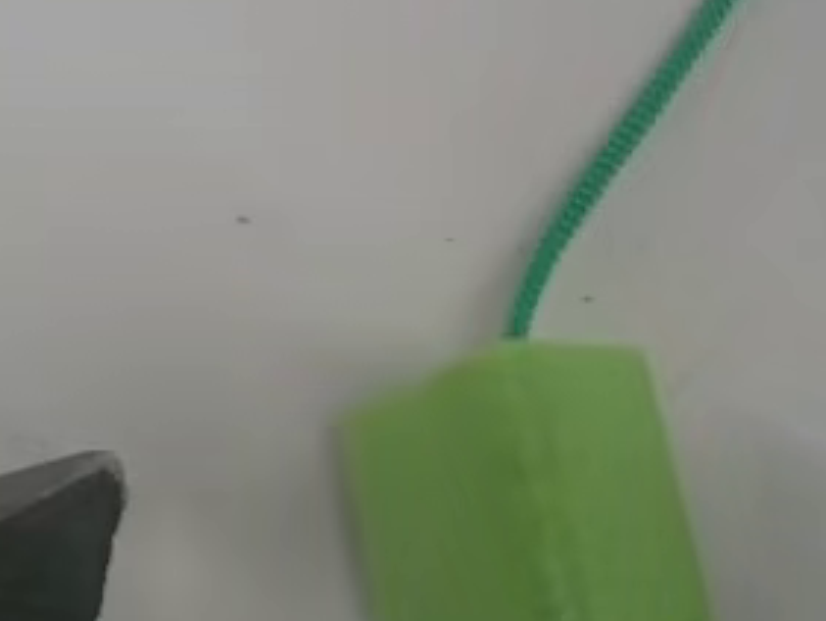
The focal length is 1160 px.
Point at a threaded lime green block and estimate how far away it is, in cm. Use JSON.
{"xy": [521, 525], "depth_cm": 9.0}
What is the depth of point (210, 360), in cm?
11.4
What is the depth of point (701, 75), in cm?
11.8
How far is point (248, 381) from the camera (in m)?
0.114
